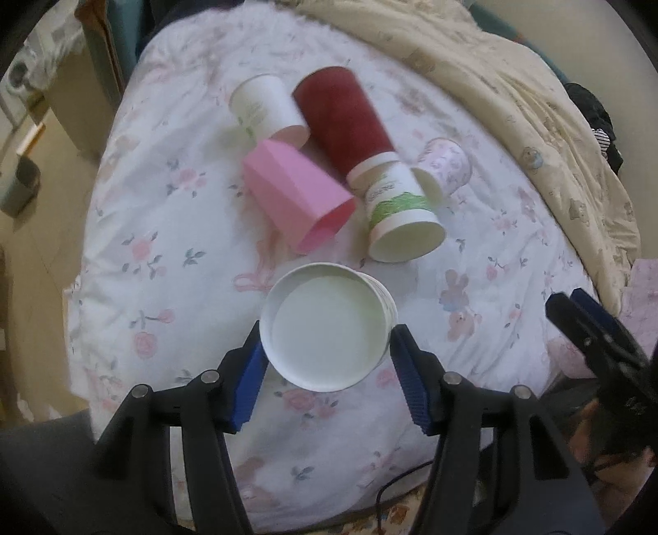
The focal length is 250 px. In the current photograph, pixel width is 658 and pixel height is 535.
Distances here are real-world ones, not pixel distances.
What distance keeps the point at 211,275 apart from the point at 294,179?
10.4 centimetres

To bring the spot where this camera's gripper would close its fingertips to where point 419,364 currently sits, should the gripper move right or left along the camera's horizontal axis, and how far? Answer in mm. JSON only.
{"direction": "right", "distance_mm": 32}

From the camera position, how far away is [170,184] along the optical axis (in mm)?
210

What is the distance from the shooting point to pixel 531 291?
277 mm

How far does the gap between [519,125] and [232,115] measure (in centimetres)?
48.9

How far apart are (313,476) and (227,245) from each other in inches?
8.34

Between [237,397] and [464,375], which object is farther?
[464,375]

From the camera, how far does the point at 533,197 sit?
34.7 cm

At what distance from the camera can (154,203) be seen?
0.652 ft

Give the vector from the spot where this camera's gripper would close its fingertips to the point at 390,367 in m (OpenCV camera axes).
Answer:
(0.055, 0.060, 0.083)

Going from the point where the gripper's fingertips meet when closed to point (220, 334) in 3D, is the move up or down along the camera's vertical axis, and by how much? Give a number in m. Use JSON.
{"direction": "down", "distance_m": 0.021}

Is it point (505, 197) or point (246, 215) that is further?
point (505, 197)

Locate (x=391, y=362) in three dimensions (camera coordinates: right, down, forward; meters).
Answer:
(0.056, 0.090, 0.215)

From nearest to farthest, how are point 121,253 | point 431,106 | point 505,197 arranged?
point 121,253 < point 505,197 < point 431,106

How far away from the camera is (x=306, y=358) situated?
0.100 meters

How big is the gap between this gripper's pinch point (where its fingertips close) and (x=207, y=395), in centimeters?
7.6

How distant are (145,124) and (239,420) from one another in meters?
0.318

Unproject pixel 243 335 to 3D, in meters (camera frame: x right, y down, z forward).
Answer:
(-0.070, 0.057, 0.189)

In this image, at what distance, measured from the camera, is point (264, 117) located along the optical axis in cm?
20.5

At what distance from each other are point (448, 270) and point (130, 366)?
0.320 m

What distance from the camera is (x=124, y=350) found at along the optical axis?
0.466ft

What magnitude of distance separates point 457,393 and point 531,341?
0.301 m

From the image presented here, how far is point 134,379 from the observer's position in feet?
0.448

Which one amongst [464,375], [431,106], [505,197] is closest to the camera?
[464,375]

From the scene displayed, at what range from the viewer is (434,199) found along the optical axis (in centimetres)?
24.5

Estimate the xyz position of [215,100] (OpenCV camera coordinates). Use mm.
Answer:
(-144, -205, 245)

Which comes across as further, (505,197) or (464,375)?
(505,197)
